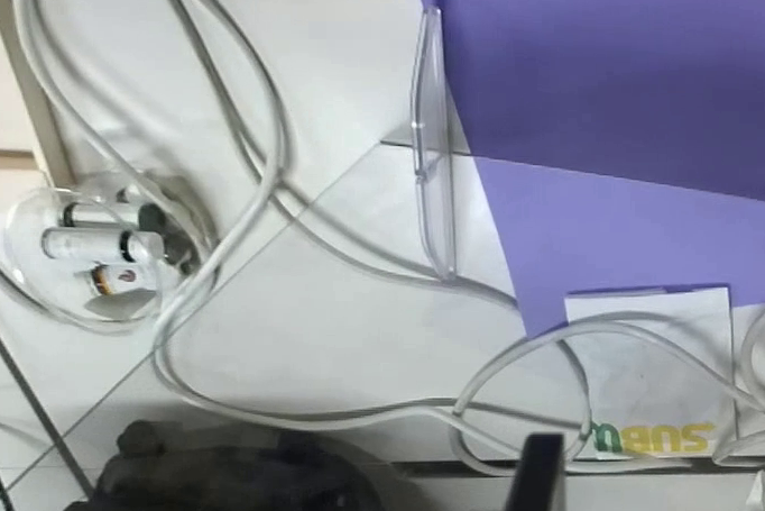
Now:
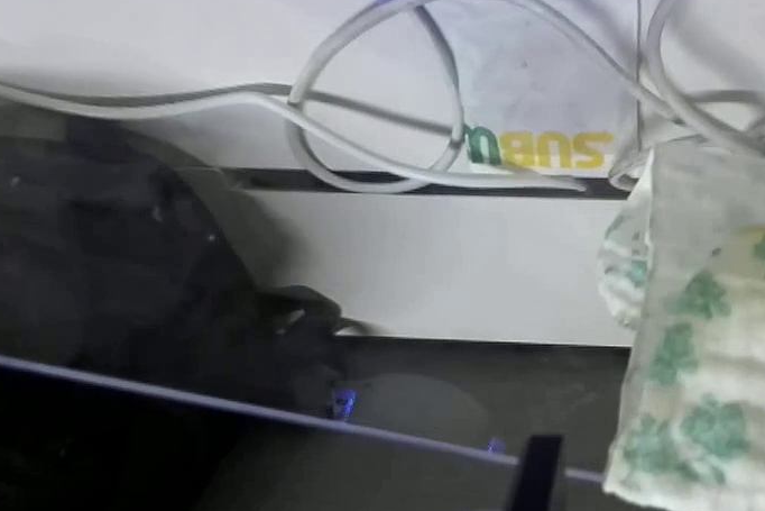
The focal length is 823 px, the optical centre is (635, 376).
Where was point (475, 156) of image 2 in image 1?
[600, 446]
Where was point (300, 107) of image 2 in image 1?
[460, 415]
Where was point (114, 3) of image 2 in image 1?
[328, 349]
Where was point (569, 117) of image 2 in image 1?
[678, 413]
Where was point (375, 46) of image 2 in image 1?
[523, 368]
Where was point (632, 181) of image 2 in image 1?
[731, 459]
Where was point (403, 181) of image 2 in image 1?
hidden
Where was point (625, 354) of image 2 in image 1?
out of view
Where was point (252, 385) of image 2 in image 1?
out of view
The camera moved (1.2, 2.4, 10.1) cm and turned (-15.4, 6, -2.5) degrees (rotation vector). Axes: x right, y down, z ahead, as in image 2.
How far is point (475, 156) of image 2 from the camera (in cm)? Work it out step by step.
In image 1: (600, 446)
Lens distortion: small
Corrected for the turn = (600, 446) rotated by (15.4, -6, 2.5) degrees = (513, 219)
Parallax in y = 219 − 156 = 63 px
Pixels from centre = 219 − 376 = -157 px
Depth = (focal length × move down − pixels from centre × move ahead) ÷ parallax = (823 × 2.4 − (-157) × 10.1) ÷ 63 = (1975.2 − (-1585.7)) ÷ 63 = 3560.9 ÷ 63 = 56.5 cm
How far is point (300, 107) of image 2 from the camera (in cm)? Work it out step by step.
In image 1: (460, 415)
Lens distortion: small
Corrected for the turn = (460, 415) rotated by (15.4, -6, 2.5) degrees = (365, 178)
Parallax in y = 178 − 107 = 71 px
Pixels from centre = 178 − 376 = -198 px
Depth = (focal length × move down − pixels from centre × move ahead) ÷ parallax = (823 × 2.4 − (-198) × 10.1) ÷ 71 = (1975.2 − (-1999.8)) ÷ 71 = 3975 ÷ 71 = 56.0 cm
